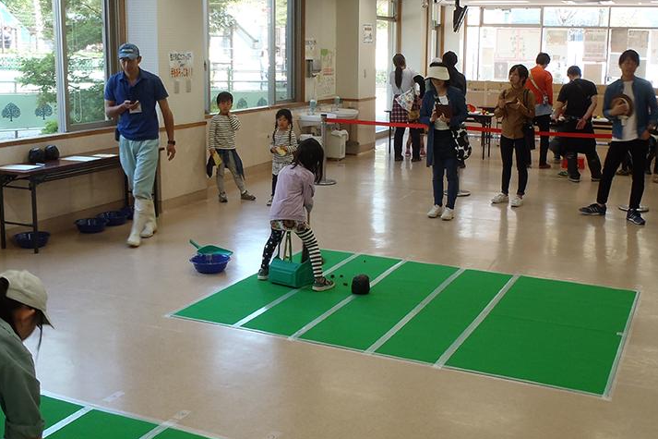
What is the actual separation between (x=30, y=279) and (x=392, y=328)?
10.0ft

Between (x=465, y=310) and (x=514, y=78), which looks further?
(x=514, y=78)

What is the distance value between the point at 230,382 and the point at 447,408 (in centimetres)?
121

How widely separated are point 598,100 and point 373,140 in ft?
18.2

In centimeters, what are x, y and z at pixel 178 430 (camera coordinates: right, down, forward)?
(-72, 101, 390)

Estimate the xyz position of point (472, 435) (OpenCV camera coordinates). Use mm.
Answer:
(692, 1038, 3830)

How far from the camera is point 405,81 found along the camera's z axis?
1298cm

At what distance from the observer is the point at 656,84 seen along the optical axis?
18.4m

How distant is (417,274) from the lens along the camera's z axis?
21.1ft

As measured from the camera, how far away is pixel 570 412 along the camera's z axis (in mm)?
4065

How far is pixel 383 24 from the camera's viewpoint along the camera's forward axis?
1663 cm

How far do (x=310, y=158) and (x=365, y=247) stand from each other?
1659mm

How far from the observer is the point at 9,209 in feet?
24.4

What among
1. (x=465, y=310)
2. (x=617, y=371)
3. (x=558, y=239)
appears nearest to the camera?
(x=617, y=371)

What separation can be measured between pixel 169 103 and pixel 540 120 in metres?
5.87

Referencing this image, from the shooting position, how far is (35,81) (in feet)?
25.9

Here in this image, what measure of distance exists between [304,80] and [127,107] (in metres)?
5.74

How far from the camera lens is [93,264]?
680 cm

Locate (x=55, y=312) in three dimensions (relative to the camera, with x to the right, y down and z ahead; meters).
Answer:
(-1.86, 0.63, 5.59)

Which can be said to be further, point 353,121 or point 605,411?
point 353,121

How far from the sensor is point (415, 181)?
425 inches

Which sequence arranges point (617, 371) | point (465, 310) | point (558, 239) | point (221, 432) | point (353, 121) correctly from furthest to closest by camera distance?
point (353, 121), point (558, 239), point (465, 310), point (617, 371), point (221, 432)

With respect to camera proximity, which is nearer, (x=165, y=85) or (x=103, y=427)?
(x=103, y=427)
